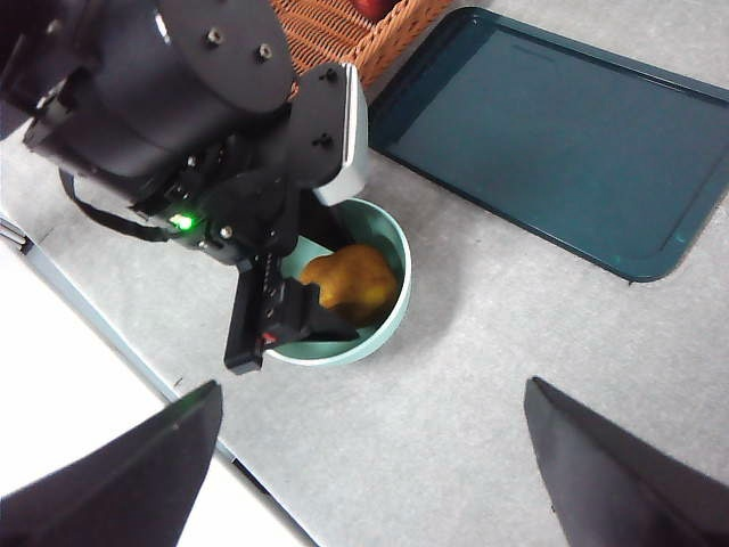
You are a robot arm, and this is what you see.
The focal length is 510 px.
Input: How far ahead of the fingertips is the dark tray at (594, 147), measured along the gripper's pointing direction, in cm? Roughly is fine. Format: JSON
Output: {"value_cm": 28}
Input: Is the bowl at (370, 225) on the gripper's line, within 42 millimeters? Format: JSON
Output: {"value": true}
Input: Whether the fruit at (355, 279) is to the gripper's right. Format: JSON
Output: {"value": false}
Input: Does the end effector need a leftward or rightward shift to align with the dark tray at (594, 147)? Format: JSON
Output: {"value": "right"}
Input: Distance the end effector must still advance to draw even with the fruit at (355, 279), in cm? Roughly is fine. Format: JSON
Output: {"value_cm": 20}
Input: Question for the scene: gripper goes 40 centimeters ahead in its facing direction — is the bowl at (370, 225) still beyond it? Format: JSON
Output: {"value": false}
